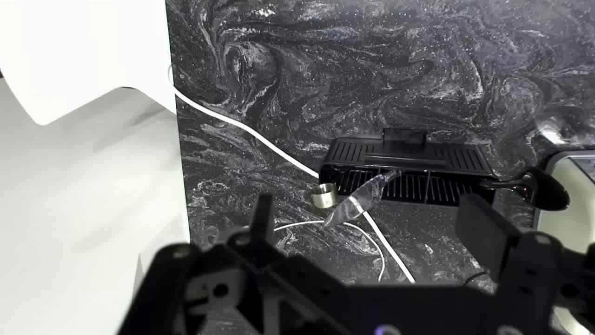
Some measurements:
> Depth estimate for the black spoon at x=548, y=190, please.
17.0 in.
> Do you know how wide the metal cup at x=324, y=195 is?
1.5 in.
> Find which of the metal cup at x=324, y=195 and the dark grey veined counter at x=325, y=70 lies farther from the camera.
The dark grey veined counter.
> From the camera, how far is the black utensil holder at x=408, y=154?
21.3 in.
